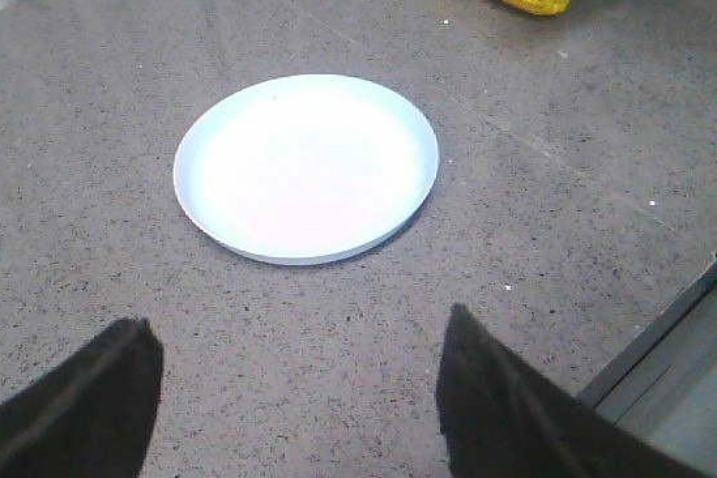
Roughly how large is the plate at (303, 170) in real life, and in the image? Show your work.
True span ≈ 18.1 cm
Edge pixels: (174, 169), (436, 169)
Apparent span = 436 - 174 = 262 px
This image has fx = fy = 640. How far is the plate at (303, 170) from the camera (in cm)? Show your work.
Distance = focal length · true span / apparent span = 640 · 18.1 / 262 = 44.2 cm
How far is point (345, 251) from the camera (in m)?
0.390
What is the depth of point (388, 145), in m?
0.466
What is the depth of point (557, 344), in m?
0.352
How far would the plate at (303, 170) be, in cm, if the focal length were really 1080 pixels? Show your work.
Distance = focal length · true span / apparent span = 1080 · 18.1 / 262 = 74.6 cm
